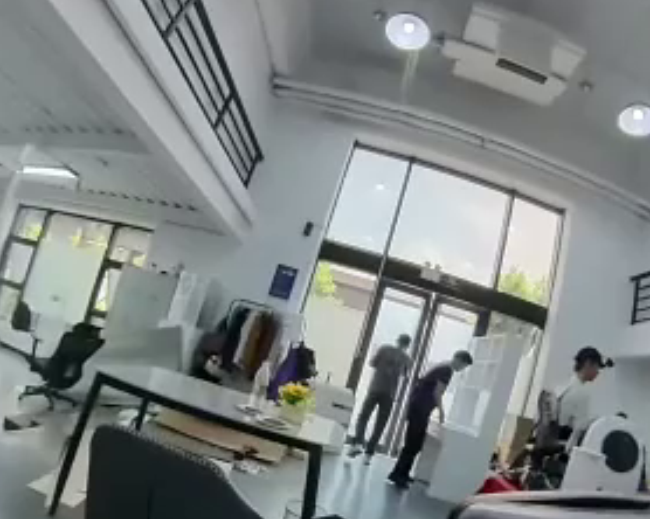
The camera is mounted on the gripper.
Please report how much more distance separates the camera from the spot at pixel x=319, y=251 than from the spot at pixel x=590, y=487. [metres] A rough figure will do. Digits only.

4.2

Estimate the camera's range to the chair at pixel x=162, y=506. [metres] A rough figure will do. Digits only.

0.5

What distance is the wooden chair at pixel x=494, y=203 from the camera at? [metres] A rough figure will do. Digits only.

wooden chair not found

